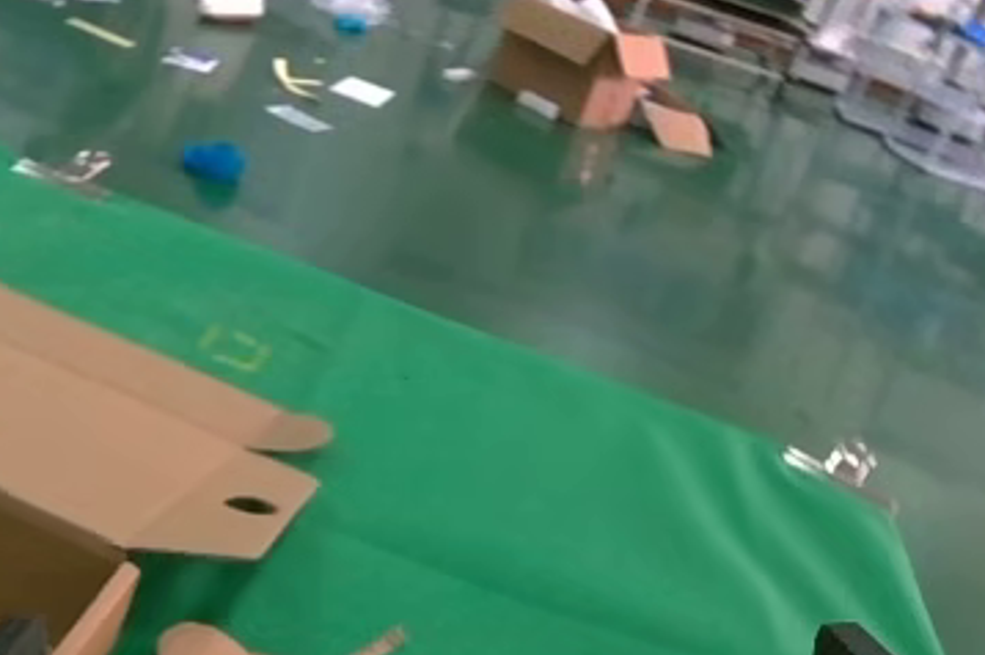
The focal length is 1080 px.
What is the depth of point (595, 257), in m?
3.212
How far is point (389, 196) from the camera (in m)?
3.120
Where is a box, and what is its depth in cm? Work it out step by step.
Pixel: (559, 56)
Edge pixels: (503, 42), (640, 90)
Size in pixels = sqrt((640 - 503)**2 + (90 - 42)**2) = 145 px
True size ~ 58.7 cm
Depth = focal length * true size / size in pixels = 1080 * 58.7 / 145 = 437.2 cm
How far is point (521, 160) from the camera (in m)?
3.835
